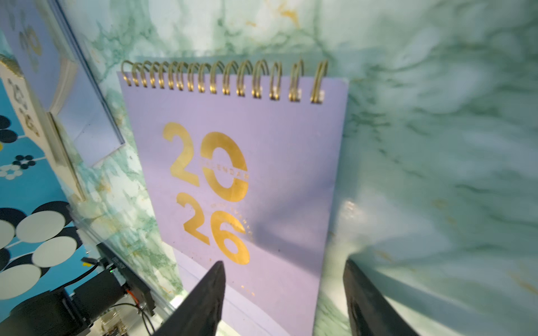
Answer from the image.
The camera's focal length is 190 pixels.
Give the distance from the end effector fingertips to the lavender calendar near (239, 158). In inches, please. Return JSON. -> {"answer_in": 2}
